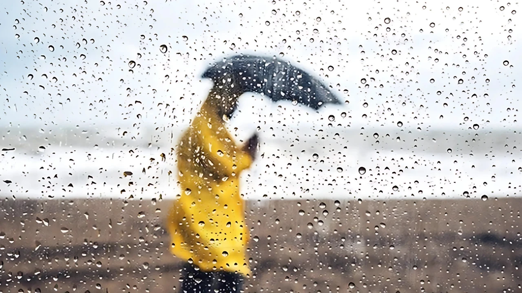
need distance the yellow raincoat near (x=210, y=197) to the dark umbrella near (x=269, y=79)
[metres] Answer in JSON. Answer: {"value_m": 0.80}
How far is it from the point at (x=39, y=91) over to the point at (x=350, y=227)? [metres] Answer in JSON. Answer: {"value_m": 2.05}
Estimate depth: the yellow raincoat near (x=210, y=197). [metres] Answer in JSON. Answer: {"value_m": 2.57}
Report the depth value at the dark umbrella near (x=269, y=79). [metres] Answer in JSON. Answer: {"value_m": 2.56}
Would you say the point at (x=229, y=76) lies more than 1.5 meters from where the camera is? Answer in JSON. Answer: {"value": true}
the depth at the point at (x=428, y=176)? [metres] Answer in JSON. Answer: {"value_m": 2.54}
